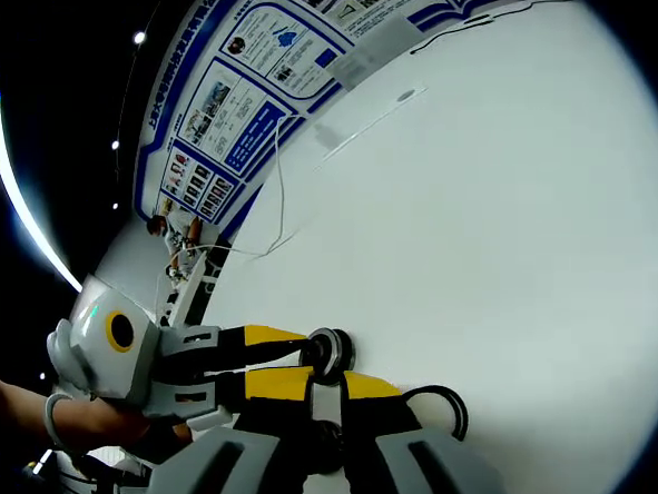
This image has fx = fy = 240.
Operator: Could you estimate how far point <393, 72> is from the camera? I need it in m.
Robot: 0.549
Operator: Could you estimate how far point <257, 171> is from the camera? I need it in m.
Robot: 2.598
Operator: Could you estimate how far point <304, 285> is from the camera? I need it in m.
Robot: 0.261
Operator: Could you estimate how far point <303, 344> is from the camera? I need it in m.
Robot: 0.161
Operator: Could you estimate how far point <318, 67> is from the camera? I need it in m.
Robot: 1.597
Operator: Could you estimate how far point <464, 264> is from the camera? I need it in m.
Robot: 0.128
